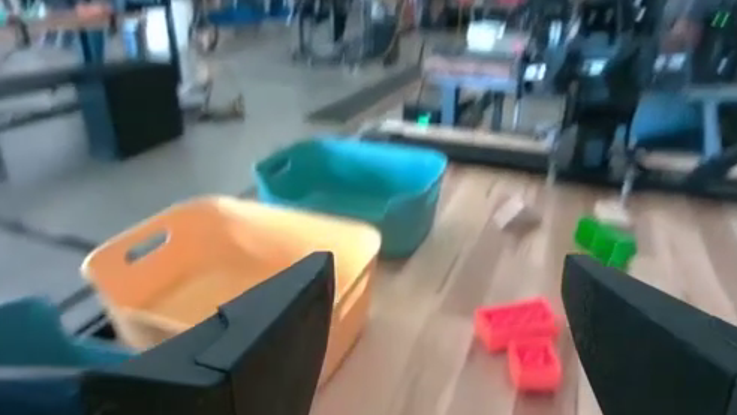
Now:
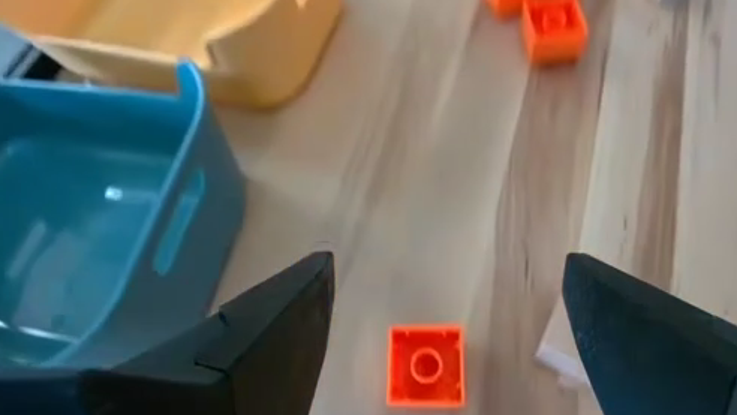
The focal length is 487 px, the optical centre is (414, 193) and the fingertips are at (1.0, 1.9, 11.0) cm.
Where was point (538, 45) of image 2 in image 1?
[522, 376]
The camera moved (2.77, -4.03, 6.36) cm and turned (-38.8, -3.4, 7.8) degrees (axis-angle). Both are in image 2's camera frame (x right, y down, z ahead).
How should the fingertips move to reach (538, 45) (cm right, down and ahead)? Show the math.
Match in image 1: (522, 376)
Lens distortion: small
Without the rotation = (522, 376) rotated by (38.8, 3.4, -7.8) degrees = (554, 15)
Shift in y = 15 - 45 = -30 px
Pixels from centre = 15 - 193 = -178 px
Depth = (focal length * move down - pixels from centre * move ahead) / shift = (487 * (-4.03) - (-178) * 6.36) / (-30) = (-1962.61 - (-1132.08)) / (-30) = -830.53 / (-30) = 27.7 cm
Right of the camera = (x - centre x) * depth / focal length = (538 - 414) * 27.7 / 487 = 7.1 cm
Down from the camera = (y - centre y) * depth / focal length = (45 - 193) * 27.7 / 487 = -8.4 cm
From the fingertips = (right, down, depth) - fingertips = (7.1, -8.4, 27.7) - (1.0, 1.9, 11.0) = (6.1, -10.3, 16.7) cm
Between the fingers? no
